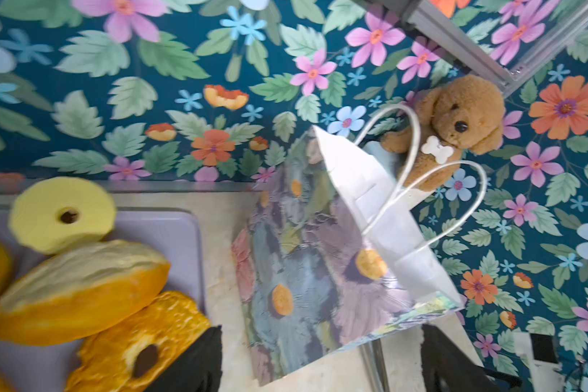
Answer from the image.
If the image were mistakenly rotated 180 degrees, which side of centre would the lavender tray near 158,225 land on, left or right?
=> right
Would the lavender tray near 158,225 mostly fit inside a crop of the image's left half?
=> yes
